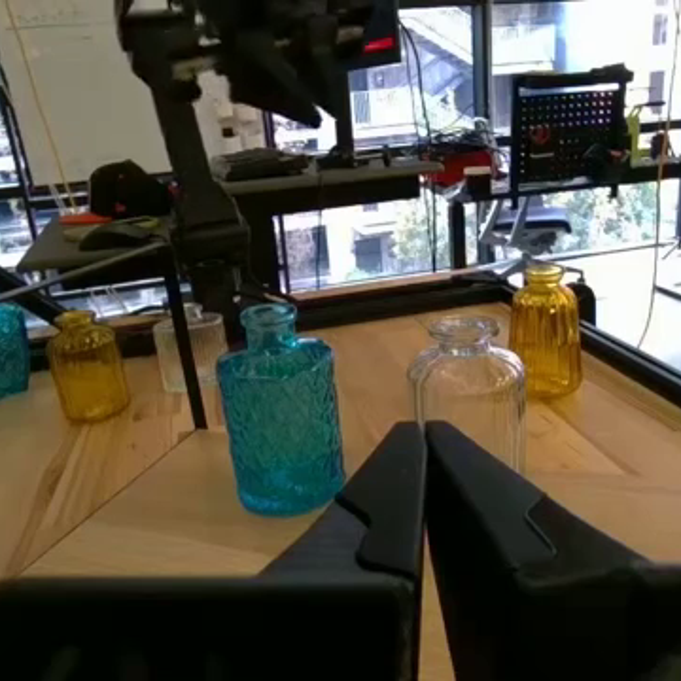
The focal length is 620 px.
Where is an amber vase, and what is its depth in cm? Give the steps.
Pixel: (82, 350)
Edges: (75, 311), (96, 418)
Apparent size = sqrt((96 - 75)^2 + (418 - 311)^2) = 109 px
Physical size: about 10.3 cm
Distance from the camera = focal length * physical size / apparent size = 620 * 10.3 / 109 = 58.6 cm
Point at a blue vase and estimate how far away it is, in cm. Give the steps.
Pixel: (275, 377)
Edges: (269, 304), (289, 513)
Apparent size = sqrt((289 - 269)^2 + (513 - 304)^2) = 210 px
Physical size: about 11.4 cm
Distance from the camera = focal length * physical size / apparent size = 620 * 11.4 / 210 = 33.7 cm
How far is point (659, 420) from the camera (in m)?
0.492
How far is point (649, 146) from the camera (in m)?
2.764
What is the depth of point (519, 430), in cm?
31.7
